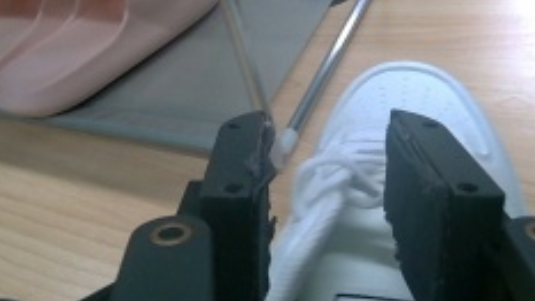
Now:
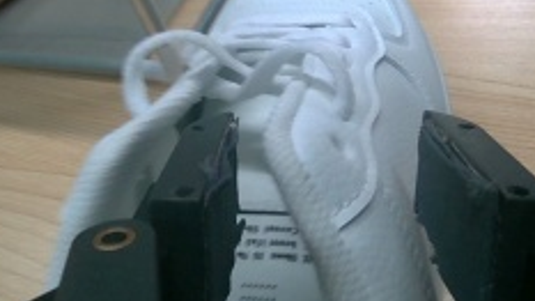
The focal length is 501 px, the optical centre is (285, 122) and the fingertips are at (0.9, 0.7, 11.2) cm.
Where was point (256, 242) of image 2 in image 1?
out of view
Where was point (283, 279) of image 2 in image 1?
out of view
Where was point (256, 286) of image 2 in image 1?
out of view
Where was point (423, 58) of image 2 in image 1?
[504, 171]
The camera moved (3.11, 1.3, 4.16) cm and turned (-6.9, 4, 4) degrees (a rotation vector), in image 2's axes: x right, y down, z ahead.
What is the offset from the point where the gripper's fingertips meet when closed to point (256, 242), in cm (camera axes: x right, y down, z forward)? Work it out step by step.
Match in image 1: out of view, so can't triangulate
Depth by eye ~ 13.3 cm
Right of the camera = (x - centre x) * depth / focal length = (256 - 285) * 13.3 / 501 = -0.8 cm
Down from the camera = (y - centre y) * depth / focal length = (242 - 122) * 13.3 / 501 = 3.2 cm
From the fingertips = (right, down, depth) - fingertips = (-0.8, 3.2, 13.3) - (0.9, 0.7, 11.2) = (-1.7, 2.5, 2.1) cm
Would closing now pinch that exact spot? no
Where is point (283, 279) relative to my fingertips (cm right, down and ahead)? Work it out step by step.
Match in image 1: out of view, so can't triangulate
Depth by eye ~ 12.8 cm
Right of the camera = (x - centre x) * depth / focal length = (283 - 285) * 12.8 / 501 = -0.1 cm
Down from the camera = (y - centre y) * depth / focal length = (279 - 122) * 12.8 / 501 = 4.0 cm
From the fingertips = (right, down, depth) - fingertips = (-0.1, 4.0, 12.8) - (0.9, 0.7, 11.2) = (-1.0, 3.3, 1.6) cm
Would closing now pinch that exact spot? no
